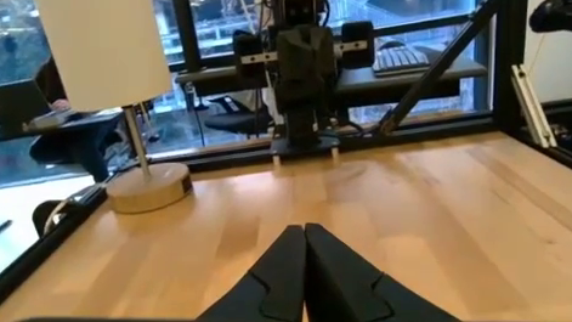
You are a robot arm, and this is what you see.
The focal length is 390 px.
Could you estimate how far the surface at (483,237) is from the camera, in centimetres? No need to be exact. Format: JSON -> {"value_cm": 42}
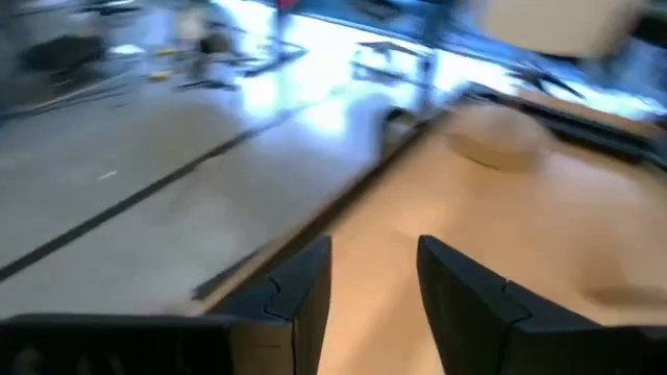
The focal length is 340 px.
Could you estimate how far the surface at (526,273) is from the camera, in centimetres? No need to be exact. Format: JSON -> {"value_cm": 36}
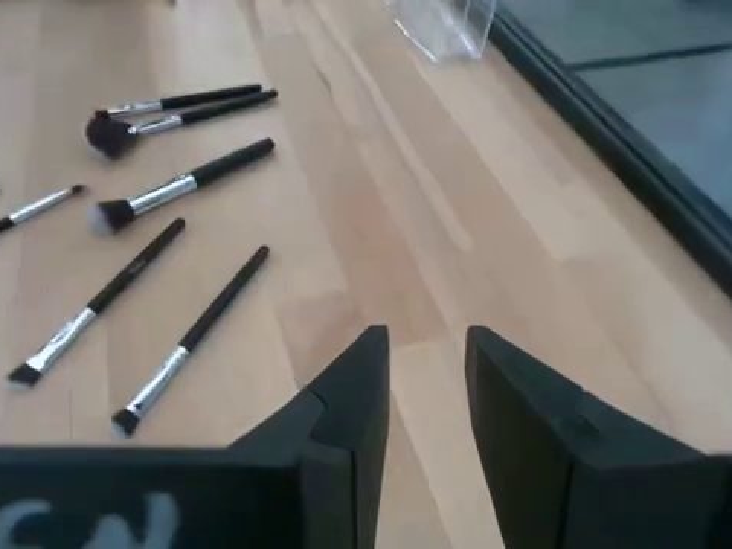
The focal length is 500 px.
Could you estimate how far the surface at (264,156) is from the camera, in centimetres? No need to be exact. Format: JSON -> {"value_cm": 38}
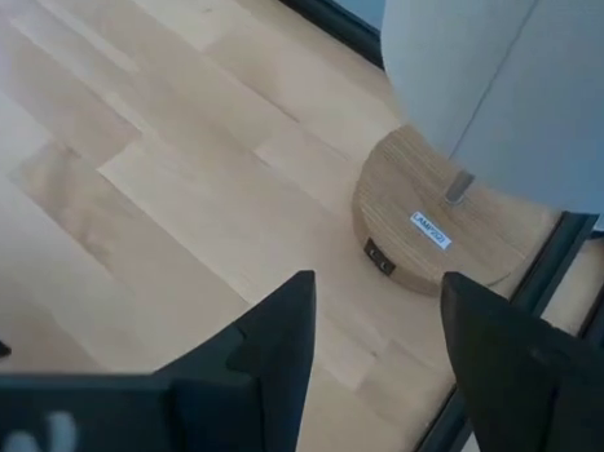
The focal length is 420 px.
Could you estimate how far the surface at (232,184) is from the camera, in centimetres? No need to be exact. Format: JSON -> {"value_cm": 34}
